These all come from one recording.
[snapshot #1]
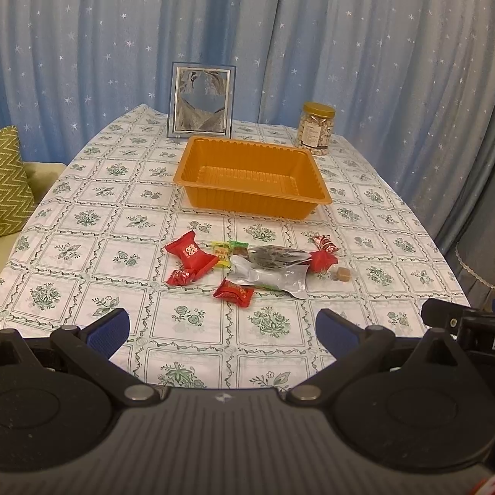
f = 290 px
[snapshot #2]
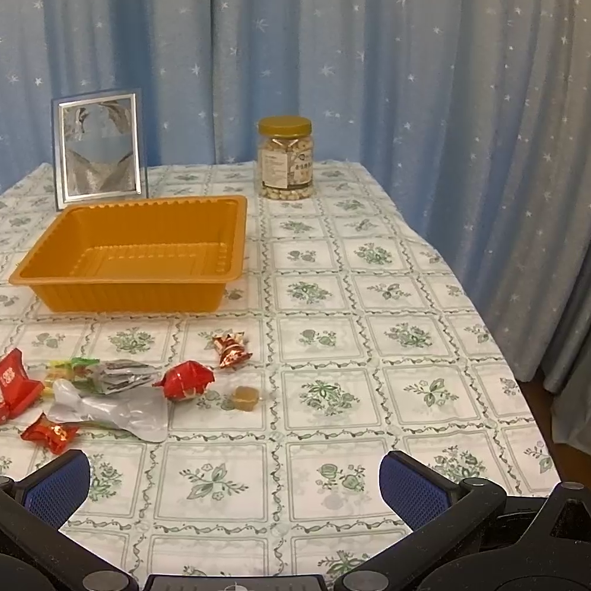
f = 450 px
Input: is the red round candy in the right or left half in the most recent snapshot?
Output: left
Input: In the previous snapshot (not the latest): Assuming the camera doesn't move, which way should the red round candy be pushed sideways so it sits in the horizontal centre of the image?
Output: left
